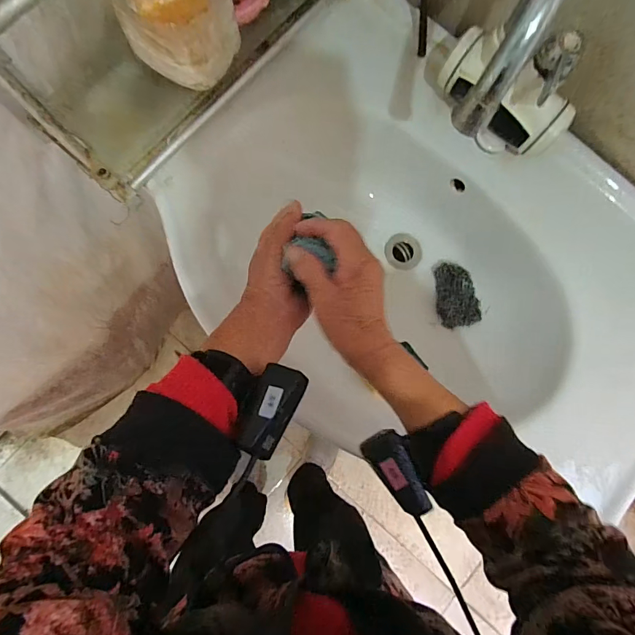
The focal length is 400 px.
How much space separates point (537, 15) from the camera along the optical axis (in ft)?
0.823

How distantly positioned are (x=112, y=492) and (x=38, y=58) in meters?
0.459

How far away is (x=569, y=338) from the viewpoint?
511 millimetres

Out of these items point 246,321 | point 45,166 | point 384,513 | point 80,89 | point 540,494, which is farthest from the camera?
point 384,513

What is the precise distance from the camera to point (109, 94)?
0.497 meters

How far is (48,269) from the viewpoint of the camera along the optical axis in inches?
26.62

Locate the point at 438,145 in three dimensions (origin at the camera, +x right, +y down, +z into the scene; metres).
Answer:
(0.167, -0.232, 0.550)

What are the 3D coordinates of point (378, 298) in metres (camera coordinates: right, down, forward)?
(0.053, -0.015, 0.340)

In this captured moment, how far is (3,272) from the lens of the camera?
0.605m

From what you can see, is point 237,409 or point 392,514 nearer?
point 237,409

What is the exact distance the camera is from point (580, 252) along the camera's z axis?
51.7 cm

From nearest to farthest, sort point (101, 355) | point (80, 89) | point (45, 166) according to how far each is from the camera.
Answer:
1. point (80, 89)
2. point (45, 166)
3. point (101, 355)

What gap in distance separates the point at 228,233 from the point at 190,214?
0.169 ft

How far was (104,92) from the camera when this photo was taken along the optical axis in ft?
1.628

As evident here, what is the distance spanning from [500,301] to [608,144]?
24.0cm

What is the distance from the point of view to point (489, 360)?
1.875 feet

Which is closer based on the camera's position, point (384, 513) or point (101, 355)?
point (101, 355)

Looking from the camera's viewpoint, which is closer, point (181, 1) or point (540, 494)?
point (540, 494)

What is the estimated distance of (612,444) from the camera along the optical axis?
478 mm

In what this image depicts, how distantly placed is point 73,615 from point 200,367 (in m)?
0.159

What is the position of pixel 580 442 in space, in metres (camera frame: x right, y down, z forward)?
(0.332, 0.158, 0.484)

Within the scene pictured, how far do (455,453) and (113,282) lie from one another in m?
0.784

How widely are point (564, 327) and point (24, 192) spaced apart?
72.6cm
